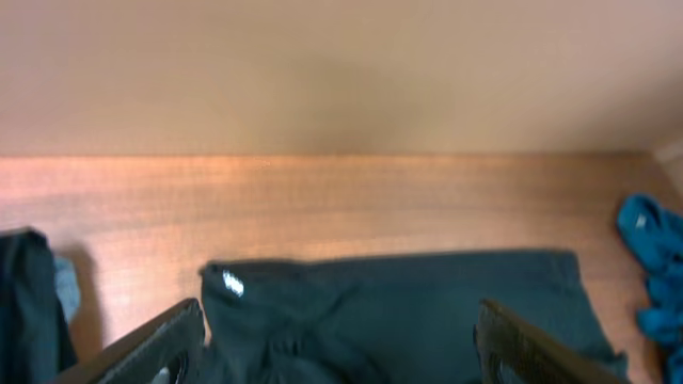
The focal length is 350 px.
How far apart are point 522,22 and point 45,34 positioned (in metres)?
0.430

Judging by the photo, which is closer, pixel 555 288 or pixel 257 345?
pixel 257 345

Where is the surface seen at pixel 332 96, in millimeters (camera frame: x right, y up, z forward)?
(-11, 113, 405)

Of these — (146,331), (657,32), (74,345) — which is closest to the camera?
(146,331)

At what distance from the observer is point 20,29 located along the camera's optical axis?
26.5 cm

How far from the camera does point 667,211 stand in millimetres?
652

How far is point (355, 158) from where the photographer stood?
1.755 ft

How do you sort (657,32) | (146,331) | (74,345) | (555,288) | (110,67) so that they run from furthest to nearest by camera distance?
(555,288) > (657,32) > (74,345) > (110,67) > (146,331)

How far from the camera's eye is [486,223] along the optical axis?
1.795 ft

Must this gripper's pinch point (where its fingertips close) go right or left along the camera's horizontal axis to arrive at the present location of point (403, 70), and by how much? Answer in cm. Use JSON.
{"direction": "right", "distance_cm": 7.0}

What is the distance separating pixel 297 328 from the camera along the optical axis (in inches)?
15.66

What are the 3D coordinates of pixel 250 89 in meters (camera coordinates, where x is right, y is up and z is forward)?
(-0.098, 0.111, 0.370)

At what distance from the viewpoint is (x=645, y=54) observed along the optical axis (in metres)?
0.438

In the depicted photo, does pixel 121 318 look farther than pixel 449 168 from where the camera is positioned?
No

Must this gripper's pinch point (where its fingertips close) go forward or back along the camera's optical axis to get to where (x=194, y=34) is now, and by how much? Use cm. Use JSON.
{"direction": "forward", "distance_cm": 20.0}

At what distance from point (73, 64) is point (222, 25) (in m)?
0.139

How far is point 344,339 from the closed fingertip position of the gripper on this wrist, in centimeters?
34.3

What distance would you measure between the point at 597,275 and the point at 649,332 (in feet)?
0.334

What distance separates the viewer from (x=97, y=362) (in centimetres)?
6.1

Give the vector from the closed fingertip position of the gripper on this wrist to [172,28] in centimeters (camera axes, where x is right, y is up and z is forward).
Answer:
(-14.1, 17.1, 19.2)

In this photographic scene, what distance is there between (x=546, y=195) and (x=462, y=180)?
0.565ft

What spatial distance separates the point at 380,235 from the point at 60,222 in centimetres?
38.4

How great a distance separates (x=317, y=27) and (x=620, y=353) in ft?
1.997

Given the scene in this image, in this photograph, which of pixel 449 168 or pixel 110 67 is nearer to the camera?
pixel 110 67

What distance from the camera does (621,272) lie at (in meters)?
0.579

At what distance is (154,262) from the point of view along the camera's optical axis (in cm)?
39.0

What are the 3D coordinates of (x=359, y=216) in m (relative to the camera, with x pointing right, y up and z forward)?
(0.024, -0.033, 0.491)
